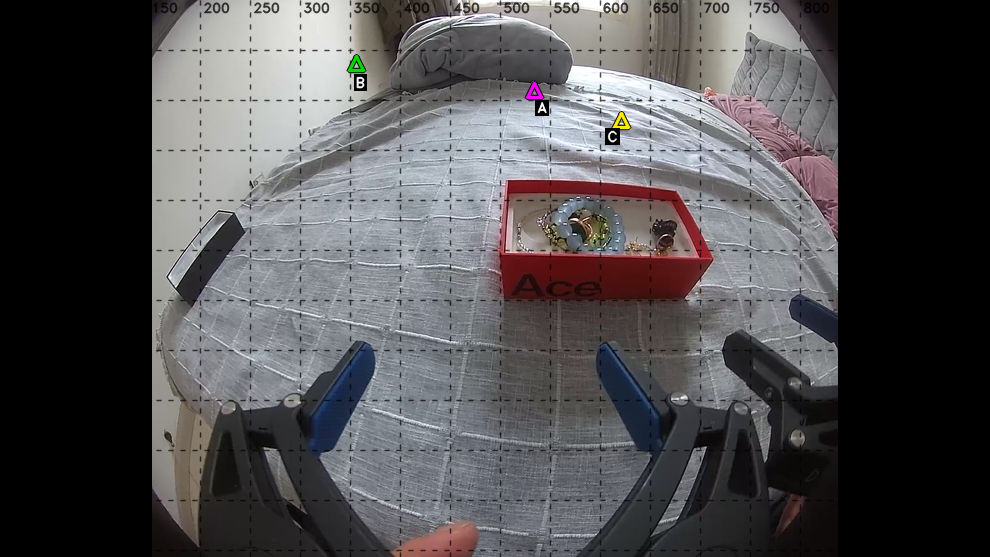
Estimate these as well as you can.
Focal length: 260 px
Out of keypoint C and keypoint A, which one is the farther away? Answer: keypoint A
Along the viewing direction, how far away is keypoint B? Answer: approx. 127.9 cm
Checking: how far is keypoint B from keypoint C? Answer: approx. 184.9 cm
